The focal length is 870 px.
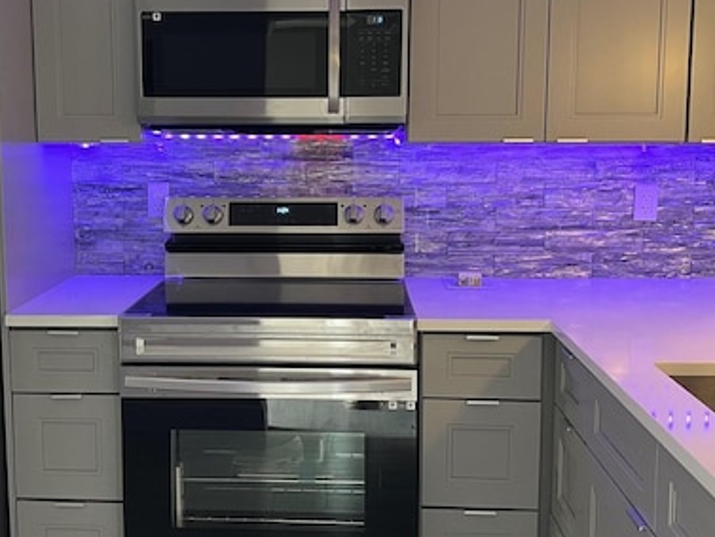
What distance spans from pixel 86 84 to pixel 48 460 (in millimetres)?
1081

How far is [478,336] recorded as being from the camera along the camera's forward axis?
2.32 m

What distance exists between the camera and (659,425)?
149 cm

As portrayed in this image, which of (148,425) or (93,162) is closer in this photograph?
(148,425)

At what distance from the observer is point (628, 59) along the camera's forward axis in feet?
8.31

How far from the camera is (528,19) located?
8.19ft

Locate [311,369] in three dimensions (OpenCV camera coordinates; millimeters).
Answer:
(-120, 259, 2260)

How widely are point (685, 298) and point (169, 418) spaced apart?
1.49m

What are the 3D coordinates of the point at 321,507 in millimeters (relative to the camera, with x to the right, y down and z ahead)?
(-100, 638, 2363)

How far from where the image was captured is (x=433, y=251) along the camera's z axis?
2904mm

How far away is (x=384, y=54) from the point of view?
243 cm

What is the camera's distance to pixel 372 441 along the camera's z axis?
7.55 feet

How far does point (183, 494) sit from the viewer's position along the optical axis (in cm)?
236

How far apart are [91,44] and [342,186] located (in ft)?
2.99

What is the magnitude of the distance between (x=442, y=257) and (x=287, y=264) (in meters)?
0.53

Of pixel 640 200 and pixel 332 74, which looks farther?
pixel 640 200

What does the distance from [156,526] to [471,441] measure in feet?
2.88

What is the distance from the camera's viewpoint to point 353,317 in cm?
225

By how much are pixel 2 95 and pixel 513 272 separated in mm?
1682

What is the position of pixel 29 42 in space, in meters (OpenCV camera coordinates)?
(-0.96, -0.66, 2.42)
